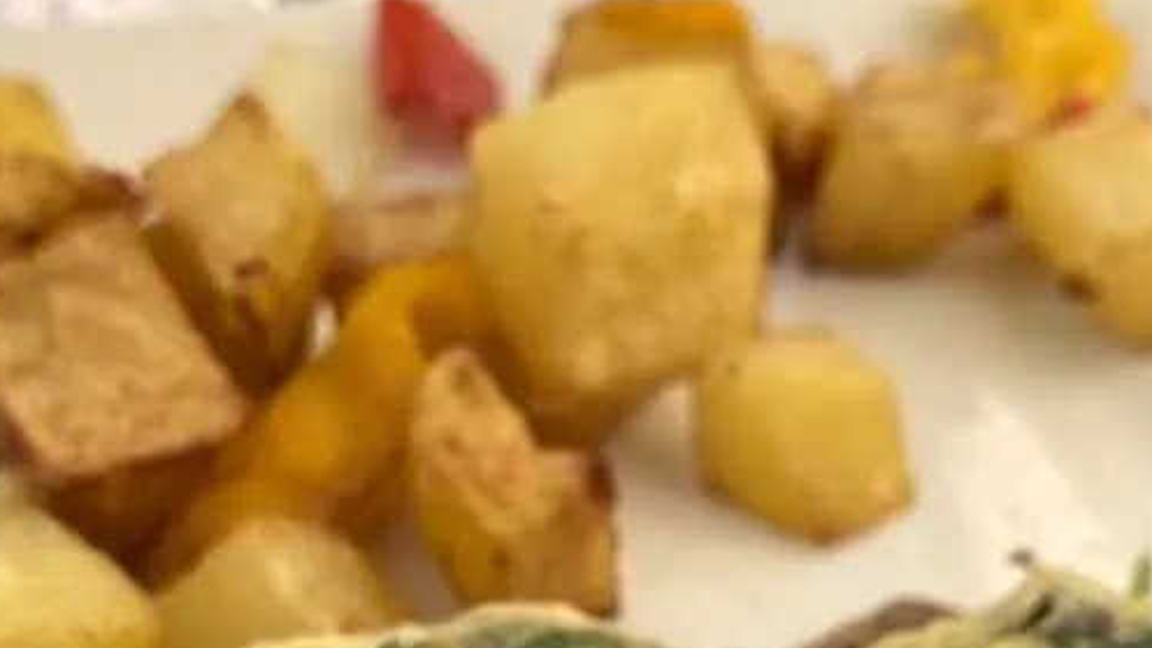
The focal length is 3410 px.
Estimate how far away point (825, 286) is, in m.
0.36
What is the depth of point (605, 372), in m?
0.33
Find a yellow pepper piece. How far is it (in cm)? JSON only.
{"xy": [340, 416], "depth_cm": 31.8}
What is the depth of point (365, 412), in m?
0.32
